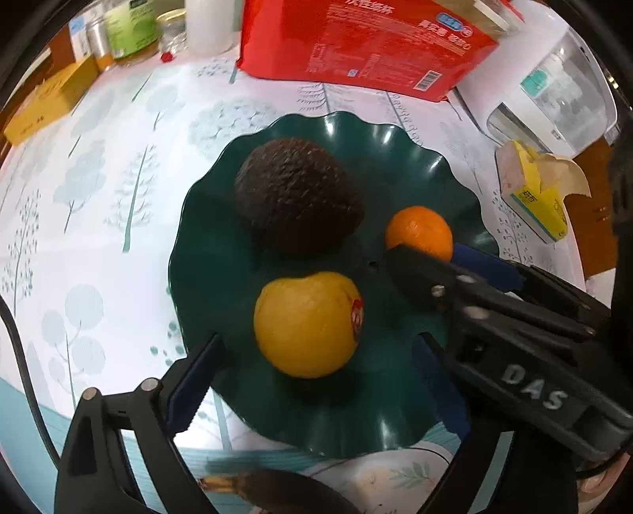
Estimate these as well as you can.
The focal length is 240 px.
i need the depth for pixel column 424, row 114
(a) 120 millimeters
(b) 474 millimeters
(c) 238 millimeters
(c)
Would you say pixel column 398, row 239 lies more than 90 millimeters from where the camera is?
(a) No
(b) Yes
(b)
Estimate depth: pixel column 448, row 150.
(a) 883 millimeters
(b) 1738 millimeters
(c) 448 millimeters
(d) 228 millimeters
(d)
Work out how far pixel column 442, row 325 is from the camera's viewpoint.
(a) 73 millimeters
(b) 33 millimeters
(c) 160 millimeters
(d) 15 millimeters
(c)
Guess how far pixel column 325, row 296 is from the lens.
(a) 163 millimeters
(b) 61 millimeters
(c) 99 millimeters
(c)
